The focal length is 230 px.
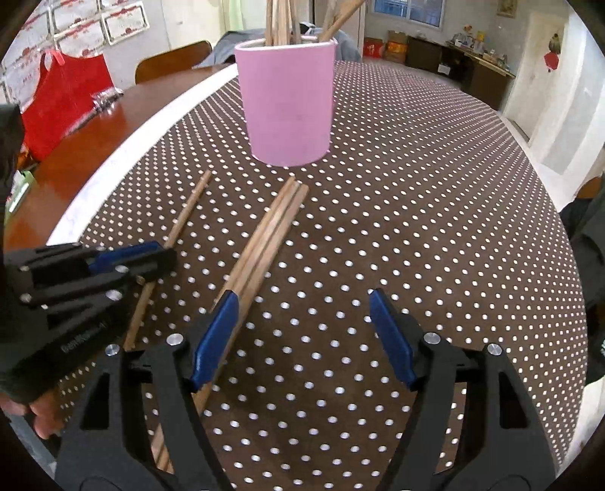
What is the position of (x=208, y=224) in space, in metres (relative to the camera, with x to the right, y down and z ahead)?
(-0.078, -0.009, 0.184)

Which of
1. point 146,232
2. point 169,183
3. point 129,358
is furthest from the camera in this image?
point 169,183

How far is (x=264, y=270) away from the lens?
0.16 metres

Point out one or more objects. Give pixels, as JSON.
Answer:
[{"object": "cup", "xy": [287, 106]}]

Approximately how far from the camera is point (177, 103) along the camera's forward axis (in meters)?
0.36

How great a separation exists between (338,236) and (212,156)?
16.8 cm

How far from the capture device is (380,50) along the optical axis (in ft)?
9.65

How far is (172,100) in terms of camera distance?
0.38m

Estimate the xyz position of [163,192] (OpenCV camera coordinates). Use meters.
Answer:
(-0.142, -0.044, 0.208)

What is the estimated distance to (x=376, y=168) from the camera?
22.2 cm

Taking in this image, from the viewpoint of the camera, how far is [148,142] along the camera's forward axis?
0.909 feet

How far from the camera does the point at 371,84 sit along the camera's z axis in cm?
37.6

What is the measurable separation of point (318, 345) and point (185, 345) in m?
0.08

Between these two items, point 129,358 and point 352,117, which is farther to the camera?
point 352,117

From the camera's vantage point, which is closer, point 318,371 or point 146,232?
point 318,371

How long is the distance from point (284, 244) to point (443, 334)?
0.13 metres

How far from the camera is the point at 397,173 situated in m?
0.22

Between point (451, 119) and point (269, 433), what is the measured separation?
47.7cm
